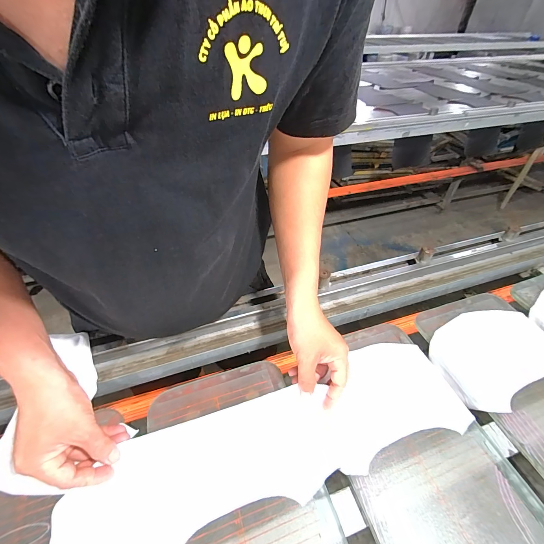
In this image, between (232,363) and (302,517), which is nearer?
(302,517)

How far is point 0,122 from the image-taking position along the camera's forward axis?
0.500 feet

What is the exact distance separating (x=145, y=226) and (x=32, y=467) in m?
0.27

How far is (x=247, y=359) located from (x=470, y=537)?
1.678 ft

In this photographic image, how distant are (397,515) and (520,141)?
8.689 feet

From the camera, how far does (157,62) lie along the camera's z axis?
0.513 feet

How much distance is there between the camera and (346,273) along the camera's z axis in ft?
1.85

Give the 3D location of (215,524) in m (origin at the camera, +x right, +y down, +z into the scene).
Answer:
(-0.062, 0.277, 0.310)

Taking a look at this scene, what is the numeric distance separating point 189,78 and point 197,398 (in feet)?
1.26

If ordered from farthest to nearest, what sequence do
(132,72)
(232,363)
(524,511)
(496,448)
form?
(232,363)
(496,448)
(524,511)
(132,72)

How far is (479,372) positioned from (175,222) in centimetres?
67.6

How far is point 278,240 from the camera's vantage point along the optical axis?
406mm

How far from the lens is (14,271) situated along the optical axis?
0.32 m

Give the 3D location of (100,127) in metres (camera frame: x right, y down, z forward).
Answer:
(-0.102, -0.086, 0.168)

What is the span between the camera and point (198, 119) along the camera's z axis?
19.0 cm

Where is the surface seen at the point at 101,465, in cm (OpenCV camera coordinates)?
(-19.9, 22.6, 33.0)

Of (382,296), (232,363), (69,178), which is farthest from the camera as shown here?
(232,363)

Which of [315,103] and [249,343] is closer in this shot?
[315,103]

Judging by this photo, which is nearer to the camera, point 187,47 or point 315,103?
point 187,47

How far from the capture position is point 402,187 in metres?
2.26

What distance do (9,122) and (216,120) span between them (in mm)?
115

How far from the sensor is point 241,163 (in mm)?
235

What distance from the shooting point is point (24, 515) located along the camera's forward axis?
31.3 centimetres
